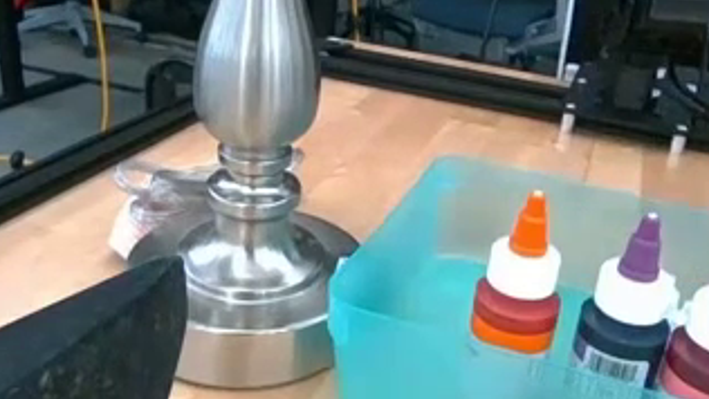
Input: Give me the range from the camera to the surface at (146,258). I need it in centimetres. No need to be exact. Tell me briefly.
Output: Estimated at 38 cm.
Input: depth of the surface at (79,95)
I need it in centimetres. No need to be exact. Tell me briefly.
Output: 295 cm.
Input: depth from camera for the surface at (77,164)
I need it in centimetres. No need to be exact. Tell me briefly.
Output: 53 cm.
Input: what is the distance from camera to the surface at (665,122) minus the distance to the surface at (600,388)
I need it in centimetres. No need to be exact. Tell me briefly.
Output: About 44 cm further away.
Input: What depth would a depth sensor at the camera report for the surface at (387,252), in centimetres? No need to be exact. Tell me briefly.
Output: It's 38 cm away.
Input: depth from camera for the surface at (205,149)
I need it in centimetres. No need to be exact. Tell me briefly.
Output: Approximately 60 cm.
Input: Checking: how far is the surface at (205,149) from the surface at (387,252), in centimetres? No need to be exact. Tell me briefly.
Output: 27 cm
